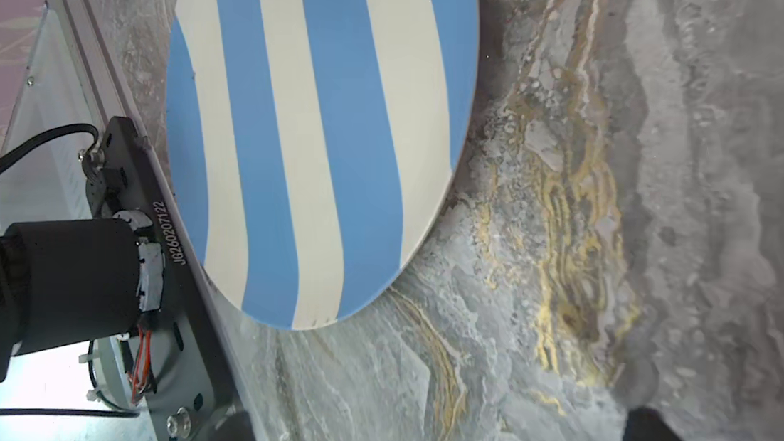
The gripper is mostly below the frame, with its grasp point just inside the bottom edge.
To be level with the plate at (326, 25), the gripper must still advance 14.0cm.
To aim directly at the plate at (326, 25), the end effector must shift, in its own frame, up.
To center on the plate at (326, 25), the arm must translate left.
